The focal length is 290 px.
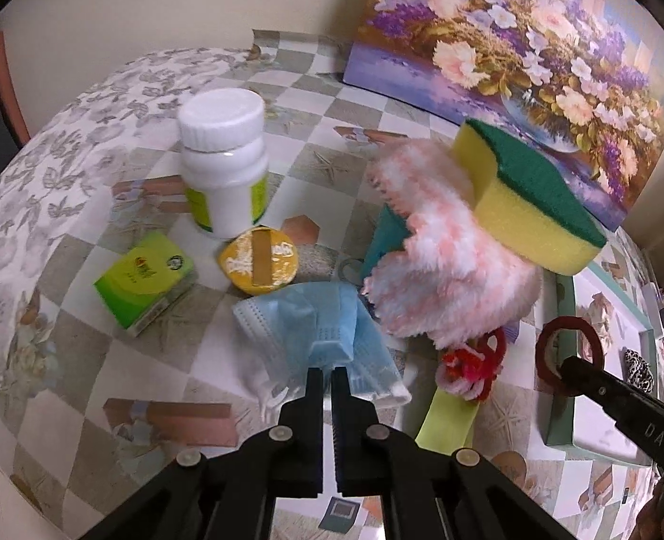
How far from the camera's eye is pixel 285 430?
7.5 cm

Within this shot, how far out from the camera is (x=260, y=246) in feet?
0.64

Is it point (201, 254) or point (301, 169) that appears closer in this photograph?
point (201, 254)

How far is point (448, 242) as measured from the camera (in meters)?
0.11

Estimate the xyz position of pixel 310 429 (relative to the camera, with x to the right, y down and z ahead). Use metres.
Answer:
(-0.006, 0.049, 0.081)

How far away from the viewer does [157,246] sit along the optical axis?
0.17 meters

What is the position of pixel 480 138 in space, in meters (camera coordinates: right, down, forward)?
(0.082, -0.075, 0.135)

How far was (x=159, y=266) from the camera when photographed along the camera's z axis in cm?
16.7

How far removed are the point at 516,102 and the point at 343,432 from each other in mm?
486

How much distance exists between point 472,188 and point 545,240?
4.4 cm

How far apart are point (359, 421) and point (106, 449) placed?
0.568 ft

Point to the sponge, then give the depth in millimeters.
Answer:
[528,198], 96 millimeters

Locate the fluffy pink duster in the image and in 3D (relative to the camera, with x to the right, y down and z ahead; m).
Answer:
(442, 270), at (0.045, -0.001, 0.112)

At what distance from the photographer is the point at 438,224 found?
0.349 ft

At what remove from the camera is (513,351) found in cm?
21.0

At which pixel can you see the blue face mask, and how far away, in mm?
(319,327), 146 mm

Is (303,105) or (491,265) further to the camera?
(303,105)

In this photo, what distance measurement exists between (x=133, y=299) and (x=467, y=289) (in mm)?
188

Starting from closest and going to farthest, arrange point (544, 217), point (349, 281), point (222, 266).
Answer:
point (544, 217), point (222, 266), point (349, 281)

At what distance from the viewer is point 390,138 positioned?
1.048 feet
